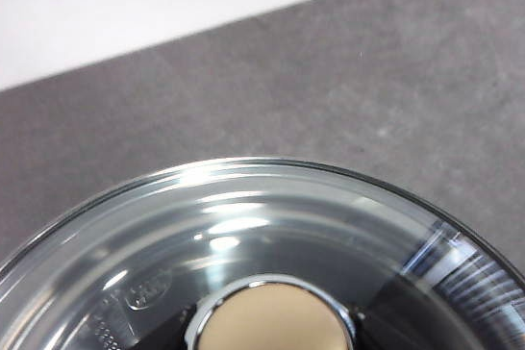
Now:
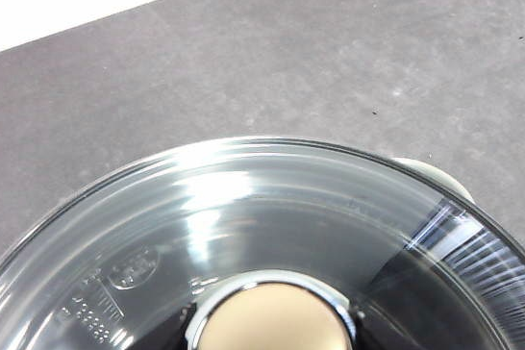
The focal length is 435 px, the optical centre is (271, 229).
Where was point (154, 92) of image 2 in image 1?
[157, 128]
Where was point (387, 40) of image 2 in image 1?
[372, 85]
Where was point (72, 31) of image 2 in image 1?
[80, 70]
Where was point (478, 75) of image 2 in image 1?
[456, 117]
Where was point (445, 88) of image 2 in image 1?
[426, 129]
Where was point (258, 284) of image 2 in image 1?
moved
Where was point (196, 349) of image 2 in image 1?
moved
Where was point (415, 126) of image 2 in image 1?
[400, 163]
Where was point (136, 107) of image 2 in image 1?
[140, 141]
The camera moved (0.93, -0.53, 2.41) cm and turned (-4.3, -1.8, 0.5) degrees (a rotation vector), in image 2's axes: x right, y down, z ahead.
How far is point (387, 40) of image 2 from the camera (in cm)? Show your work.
Same point in image 1: (372, 85)
Lens distortion: small
Corrected for the turn = (372, 85) rotated by (4.3, 1.8, -0.5) degrees = (388, 45)
Disparity in y = 45 - 40 = 5 px, too small to triangulate
Depth by eye ≈ 49.1 cm
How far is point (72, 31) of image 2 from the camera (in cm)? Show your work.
Same point in image 1: (80, 70)
Lens distortion: small
Corrected for the turn = (80, 70) rotated by (4.3, 1.8, -0.5) degrees = (89, 36)
Disparity in x = 89 - 72 = 17 px
Pixels from centre = 89 - 271 = -182 px
Depth = (focal length · move right - pixels from centre · move ahead) / disparity = (435 · 0.93 - (-182) · 2.41) / 17 = (404.55 - (-438.62)) / 17 = 843.17 / 17 = 49.6 cm
